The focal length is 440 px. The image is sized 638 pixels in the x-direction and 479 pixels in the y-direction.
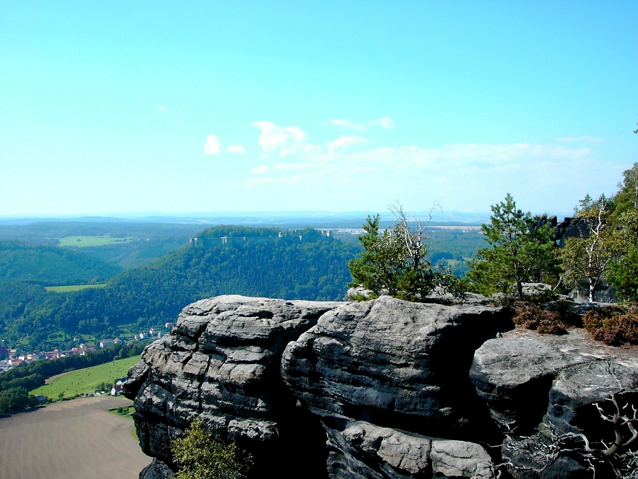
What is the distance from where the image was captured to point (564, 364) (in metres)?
17.7

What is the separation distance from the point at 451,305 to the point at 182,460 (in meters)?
17.7

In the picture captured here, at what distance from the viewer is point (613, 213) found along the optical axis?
46.6 metres

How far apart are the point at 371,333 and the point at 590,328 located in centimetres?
1013

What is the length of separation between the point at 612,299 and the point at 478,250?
2055 centimetres

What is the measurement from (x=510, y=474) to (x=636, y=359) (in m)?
6.68

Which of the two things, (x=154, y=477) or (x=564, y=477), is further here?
(x=154, y=477)

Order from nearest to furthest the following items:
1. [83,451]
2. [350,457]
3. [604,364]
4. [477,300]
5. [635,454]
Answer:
[635,454]
[604,364]
[350,457]
[477,300]
[83,451]

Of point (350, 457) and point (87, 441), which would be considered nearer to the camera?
point (350, 457)

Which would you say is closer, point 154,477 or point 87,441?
point 154,477

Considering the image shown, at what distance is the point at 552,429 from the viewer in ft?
55.1

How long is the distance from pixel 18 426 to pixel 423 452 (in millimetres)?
66924

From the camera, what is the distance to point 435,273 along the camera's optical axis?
27.9m

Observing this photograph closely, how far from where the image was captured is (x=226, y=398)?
2508 centimetres

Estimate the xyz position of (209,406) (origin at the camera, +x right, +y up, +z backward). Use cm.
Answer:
(-637, -971, -2569)

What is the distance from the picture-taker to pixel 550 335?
20.7 metres

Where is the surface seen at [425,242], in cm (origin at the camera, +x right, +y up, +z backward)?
(751, -23, -3111)

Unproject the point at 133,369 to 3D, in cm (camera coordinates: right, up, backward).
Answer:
(-1333, -932, -3166)

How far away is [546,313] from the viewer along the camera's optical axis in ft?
72.4

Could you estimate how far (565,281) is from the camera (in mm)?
34375

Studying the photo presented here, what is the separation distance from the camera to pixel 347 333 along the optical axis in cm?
2242

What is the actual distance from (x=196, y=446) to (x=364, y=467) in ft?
32.0

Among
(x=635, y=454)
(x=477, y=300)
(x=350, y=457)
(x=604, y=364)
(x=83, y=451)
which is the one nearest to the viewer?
(x=635, y=454)
